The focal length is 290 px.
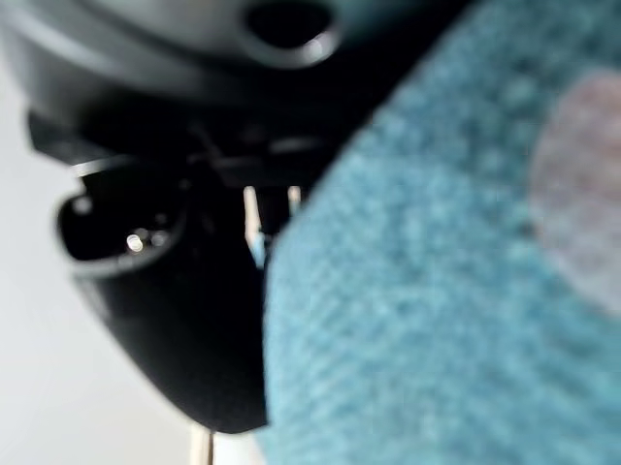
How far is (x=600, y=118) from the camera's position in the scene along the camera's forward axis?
0.041 meters

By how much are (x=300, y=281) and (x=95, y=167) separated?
4.7cm

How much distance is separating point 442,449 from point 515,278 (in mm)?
29

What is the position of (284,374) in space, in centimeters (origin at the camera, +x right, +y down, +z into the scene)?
(-0.5, 2.7, 6.1)

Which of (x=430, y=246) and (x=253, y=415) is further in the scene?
(x=253, y=415)

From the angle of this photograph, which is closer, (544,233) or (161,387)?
(544,233)

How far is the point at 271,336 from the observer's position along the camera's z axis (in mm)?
66

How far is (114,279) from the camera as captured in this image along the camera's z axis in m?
0.059

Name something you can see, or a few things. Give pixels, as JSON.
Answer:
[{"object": "fabric", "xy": [437, 292]}]

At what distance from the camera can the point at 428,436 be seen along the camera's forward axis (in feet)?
0.155

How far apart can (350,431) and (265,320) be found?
3.5cm

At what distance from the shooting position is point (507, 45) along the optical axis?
0.134 feet

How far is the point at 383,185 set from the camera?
0.161 feet

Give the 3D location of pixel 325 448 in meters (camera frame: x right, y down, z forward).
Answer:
(0.003, 0.041, 0.058)

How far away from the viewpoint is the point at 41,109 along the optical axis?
0.051 metres

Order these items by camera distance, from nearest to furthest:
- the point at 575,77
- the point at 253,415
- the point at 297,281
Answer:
the point at 575,77, the point at 297,281, the point at 253,415

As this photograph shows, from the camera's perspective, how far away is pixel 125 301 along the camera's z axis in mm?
62
